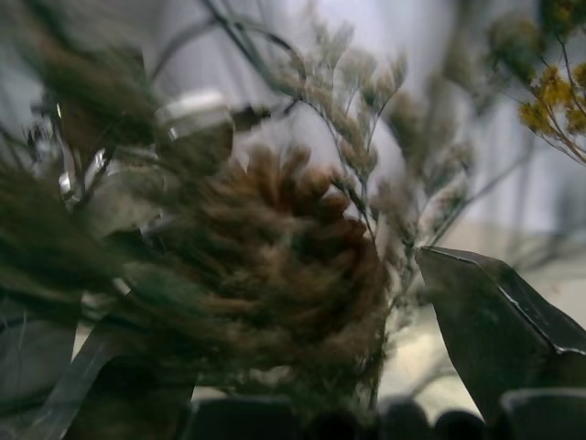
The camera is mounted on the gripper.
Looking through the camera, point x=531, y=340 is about 65mm away.
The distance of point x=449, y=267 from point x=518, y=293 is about 13mm.
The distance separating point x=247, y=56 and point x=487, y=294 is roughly 190mm.
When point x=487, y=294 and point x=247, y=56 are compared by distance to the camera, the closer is point x=487, y=294.
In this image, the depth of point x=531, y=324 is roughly 64mm.
